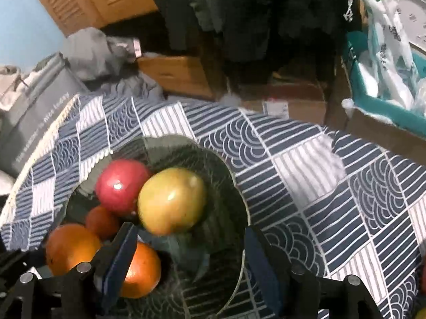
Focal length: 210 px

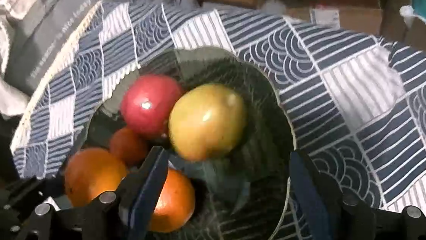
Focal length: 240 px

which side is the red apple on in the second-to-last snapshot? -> left
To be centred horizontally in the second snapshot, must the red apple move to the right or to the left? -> right
